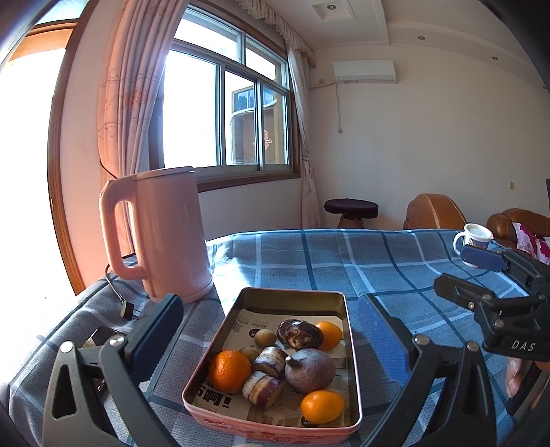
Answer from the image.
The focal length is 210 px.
the tin at [349, 348] depth from viewpoint: 20.1 centimeters
the kettle at [168, 237] camera distance: 31.1 centimeters
point [431, 246] z distance from camera: 44.7 centimeters
line length the tin at [349, 348] to point [172, 94]: 144.8 centimeters
more remote of point [430, 158] and point [172, 94]: Point [430, 158]
point [218, 230] camera distance: 143.3 centimeters
